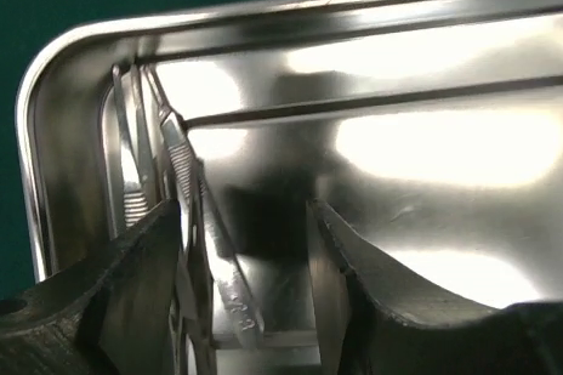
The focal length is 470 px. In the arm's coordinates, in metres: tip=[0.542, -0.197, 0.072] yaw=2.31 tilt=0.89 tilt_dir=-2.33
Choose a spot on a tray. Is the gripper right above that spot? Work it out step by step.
Tray: at (56, 113)
Where the gripper would land: (258, 193)
Error right in the image ≈ -0.072 m
Error up in the image ≈ 0.031 m
Image right, in the arm's axes = (cos(yaw), sin(yaw)) = (cos(2.31), sin(2.31)) = (-0.674, 0.739)
Image up, in the arm's axes = (-sin(yaw), cos(yaw)) = (-0.739, -0.674)
Move = error right × image right + error up × image up = -0.072 × (-0.674, 0.739) + 0.031 × (-0.739, -0.674) = (0.026, -0.074) m
Target = tip + move = (0.542, -0.197) + (0.026, -0.074) = (0.568, -0.271) m
Distance to move = √(0.026² + (-0.074)²) = 0.078 m
Lined up (within 0.02 m)? 0.078 ≥ 0.02, so no
